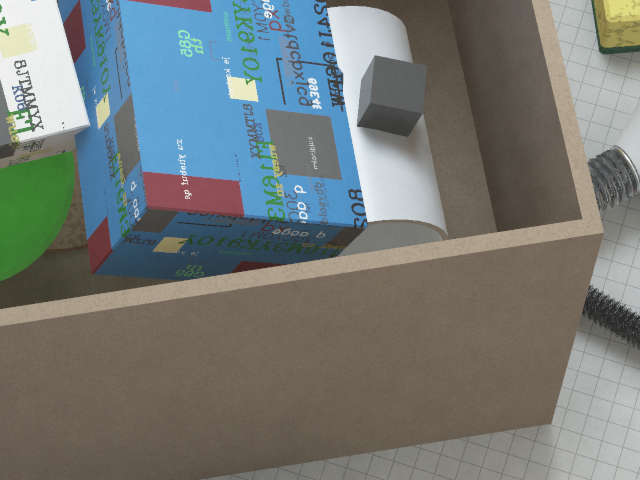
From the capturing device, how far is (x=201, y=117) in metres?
0.76

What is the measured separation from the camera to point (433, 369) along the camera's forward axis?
83.3 cm

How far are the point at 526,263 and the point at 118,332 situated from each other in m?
0.15

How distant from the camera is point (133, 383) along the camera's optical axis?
792 mm

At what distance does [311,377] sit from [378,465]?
0.12m

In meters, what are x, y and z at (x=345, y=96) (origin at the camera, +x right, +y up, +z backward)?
(0.012, 0.065, -0.912)

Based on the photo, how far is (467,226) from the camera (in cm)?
96.6

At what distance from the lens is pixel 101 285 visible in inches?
37.68

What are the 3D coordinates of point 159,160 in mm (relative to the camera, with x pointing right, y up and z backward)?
(-59, 29, -740)

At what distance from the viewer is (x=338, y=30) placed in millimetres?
926

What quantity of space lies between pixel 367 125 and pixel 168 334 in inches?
7.60

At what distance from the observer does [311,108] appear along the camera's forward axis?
78.6 cm

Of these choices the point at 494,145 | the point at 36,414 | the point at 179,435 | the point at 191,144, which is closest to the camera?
the point at 191,144

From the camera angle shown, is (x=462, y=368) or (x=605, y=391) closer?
(x=462, y=368)

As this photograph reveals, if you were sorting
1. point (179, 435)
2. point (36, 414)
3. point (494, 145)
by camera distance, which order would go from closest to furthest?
point (36, 414) < point (179, 435) < point (494, 145)

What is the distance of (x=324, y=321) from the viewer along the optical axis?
76.3 centimetres

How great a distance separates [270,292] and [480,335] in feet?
0.37

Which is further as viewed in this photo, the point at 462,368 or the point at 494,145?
the point at 494,145

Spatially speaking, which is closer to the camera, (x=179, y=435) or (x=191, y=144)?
(x=191, y=144)

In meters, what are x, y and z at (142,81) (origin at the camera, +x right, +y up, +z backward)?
(-0.066, 0.059, -0.754)

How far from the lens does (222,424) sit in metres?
0.85

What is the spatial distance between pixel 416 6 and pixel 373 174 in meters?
0.15

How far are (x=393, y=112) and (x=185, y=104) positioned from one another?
156 millimetres
